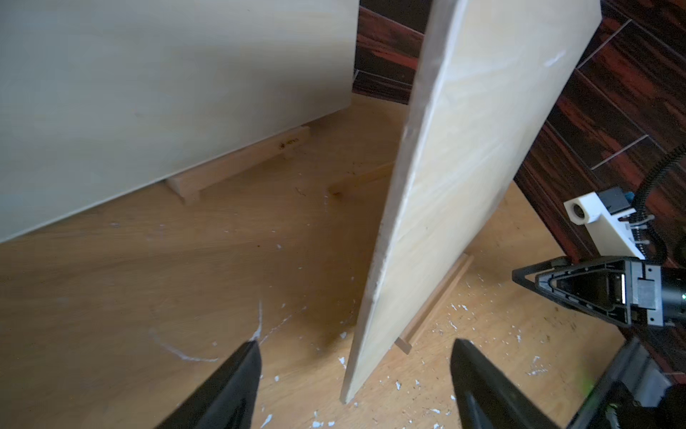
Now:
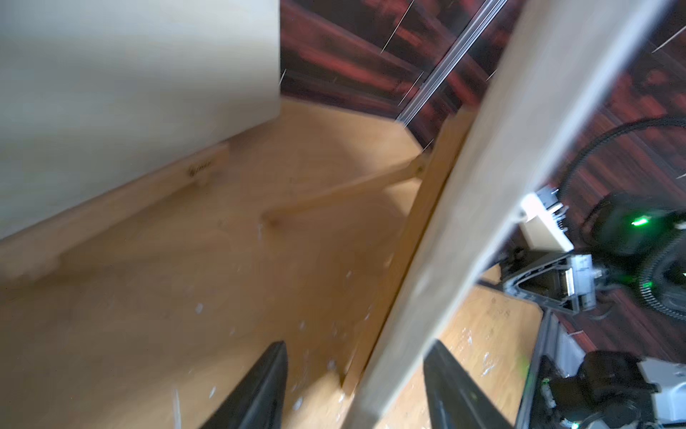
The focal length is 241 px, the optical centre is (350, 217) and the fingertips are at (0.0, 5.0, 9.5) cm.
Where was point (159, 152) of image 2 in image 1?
[263, 128]
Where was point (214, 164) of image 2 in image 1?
[298, 141]
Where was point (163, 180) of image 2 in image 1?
[264, 148]
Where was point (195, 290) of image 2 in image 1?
[277, 233]
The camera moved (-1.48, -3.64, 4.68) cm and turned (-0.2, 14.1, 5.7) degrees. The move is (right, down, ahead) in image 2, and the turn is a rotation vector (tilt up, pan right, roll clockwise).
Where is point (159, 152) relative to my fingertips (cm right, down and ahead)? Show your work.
In image 1: (263, 128)
Lens distortion: small, but non-square pixels can throw off triangulation
Estimated depth ≈ 23.3 cm
Right of the camera ≈ -18.6 cm
Down from the camera ≈ -5.9 cm
Offset = (right, down, depth) - fingertips = (-18.6, -5.9, 23.3) - (0.0, 5.0, 9.5) = (-18.6, -10.9, 13.8) cm
Between the fingers? no
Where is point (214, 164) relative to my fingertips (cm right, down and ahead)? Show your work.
In image 1: (298, 141)
Lens distortion: small, but non-square pixels can throw off triangulation
Estimated depth ≈ 28.0 cm
Right of the camera ≈ -16.0 cm
Down from the camera ≈ -5.7 cm
Offset = (right, down, depth) - fingertips = (-16.0, -5.7, 28.0) - (0.0, 5.0, 9.5) = (-16.0, -10.7, 18.5) cm
Between the fingers? no
